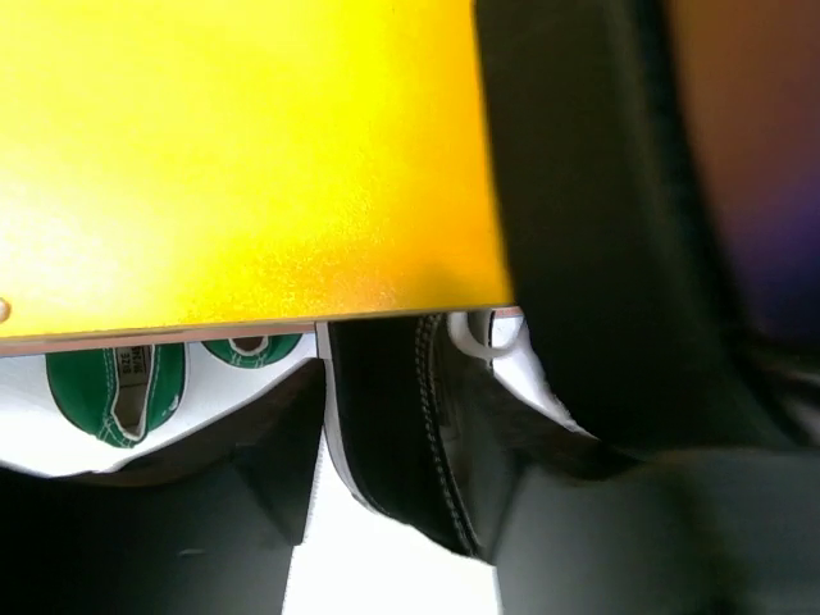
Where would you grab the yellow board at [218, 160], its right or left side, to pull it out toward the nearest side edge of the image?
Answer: left
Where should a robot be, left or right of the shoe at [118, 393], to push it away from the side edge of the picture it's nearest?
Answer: left
